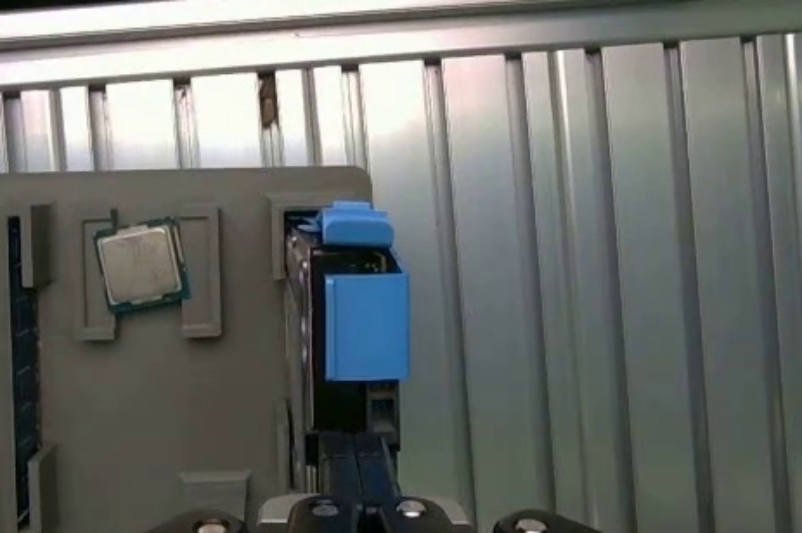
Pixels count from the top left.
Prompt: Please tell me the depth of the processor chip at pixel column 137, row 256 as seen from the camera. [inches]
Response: 11.9

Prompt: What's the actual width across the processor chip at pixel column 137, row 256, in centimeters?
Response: 3.5

